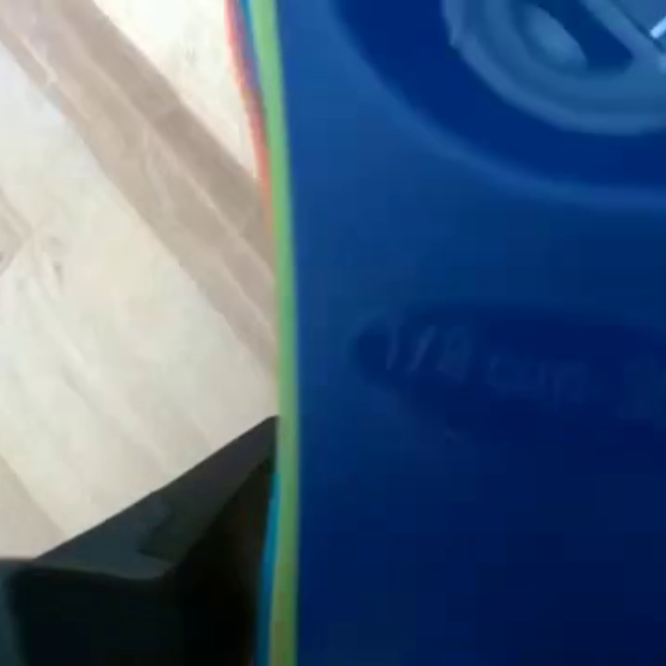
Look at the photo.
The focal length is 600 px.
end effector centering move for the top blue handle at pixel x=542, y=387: right by 0.2 in; up by 1.4 in
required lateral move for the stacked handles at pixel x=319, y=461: left
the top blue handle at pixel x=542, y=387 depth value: 1.9 in
